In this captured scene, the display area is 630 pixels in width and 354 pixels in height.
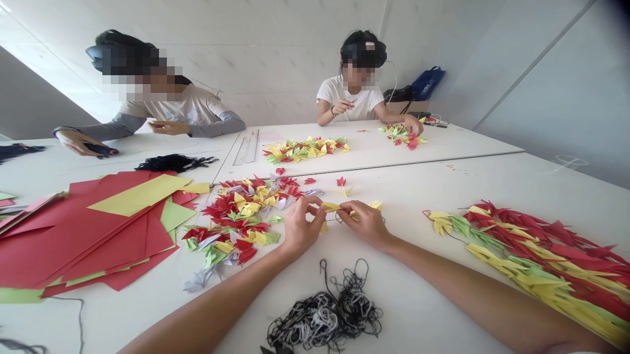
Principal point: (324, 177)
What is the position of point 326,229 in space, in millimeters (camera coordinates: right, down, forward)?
(4, 155, 350)

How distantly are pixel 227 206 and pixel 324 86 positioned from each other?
91.3 cm

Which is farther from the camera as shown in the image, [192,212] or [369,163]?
[369,163]

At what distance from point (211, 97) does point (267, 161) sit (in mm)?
654

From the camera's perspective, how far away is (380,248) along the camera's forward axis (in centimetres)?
28.4

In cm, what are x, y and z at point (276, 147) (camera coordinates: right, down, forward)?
(-19.9, -16.1, 63.6)

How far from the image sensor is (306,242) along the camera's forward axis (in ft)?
0.889

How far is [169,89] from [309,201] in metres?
0.965

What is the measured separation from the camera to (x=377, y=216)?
292 millimetres

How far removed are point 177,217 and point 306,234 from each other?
34.7 centimetres

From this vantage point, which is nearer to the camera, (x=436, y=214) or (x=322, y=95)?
(x=436, y=214)

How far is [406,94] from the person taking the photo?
5.531 feet

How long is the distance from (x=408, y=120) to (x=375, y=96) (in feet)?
1.110

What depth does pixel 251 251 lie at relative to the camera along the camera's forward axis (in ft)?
0.989

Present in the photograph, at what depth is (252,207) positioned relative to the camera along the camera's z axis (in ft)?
1.165

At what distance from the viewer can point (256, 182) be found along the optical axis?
472 millimetres

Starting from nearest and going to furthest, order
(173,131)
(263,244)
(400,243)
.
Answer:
(400,243)
(263,244)
(173,131)

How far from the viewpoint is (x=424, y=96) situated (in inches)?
65.27

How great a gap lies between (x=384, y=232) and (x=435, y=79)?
2057mm

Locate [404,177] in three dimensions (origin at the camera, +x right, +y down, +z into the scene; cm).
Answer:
(26.5, 0.1, 51.9)

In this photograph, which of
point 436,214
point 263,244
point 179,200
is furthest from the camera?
point 179,200

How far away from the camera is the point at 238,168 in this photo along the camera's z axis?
0.543 metres
